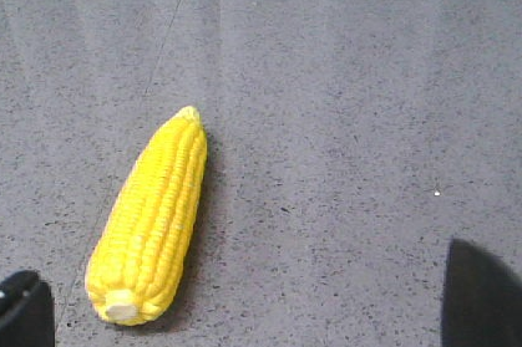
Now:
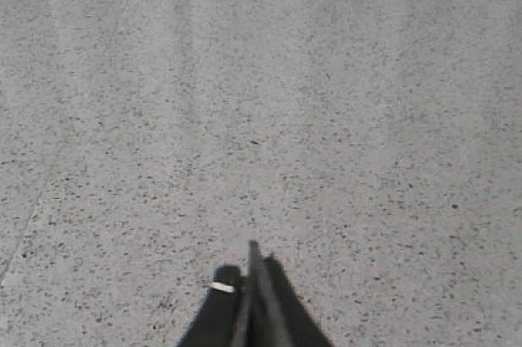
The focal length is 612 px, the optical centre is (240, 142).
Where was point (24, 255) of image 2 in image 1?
[68, 324]
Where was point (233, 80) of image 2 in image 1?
[264, 139]
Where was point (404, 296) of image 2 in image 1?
out of view
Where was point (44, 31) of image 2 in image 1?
[82, 79]
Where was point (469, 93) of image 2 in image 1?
[493, 163]
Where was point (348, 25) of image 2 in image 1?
[376, 81]
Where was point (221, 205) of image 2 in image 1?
[252, 278]
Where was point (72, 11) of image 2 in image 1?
[109, 58]
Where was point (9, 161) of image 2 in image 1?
[52, 221]
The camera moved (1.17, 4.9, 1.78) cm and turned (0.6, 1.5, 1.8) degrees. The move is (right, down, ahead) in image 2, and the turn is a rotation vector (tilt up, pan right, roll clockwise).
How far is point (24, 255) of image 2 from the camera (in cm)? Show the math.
Match in image 1: (68, 324)
Lens distortion: small
With the camera's turn undone = (68, 324) rotated by (-0.6, -1.5, -1.8) degrees = (56, 338)
Shift in y = 338 - 255 = 83 px
Pixels from centre = 338 - 142 = 196 px
Depth = (focal length * move down - pixels from centre * move ahead) / shift = (612 * 4.9 - 196 * 1.78) / 83 = (2998.8 - 348.88) / 83 = 2649.92 / 83 = 31.9 cm
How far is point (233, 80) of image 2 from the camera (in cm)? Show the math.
Match in image 1: (264, 139)
Lens distortion: small
With the camera's turn undone = (264, 139) rotated by (-0.6, -1.5, -1.8) degrees = (248, 145)
Shift in y = 145 - 80 = 65 px
Pixels from centre = 145 - 142 = 3 px
Depth = (focal length * move down - pixels from centre * move ahead) / shift = (612 * 4.9 - 3 * 1.78) / 65 = (2998.8 - 5.34) / 65 = 2993.46 / 65 = 46.1 cm
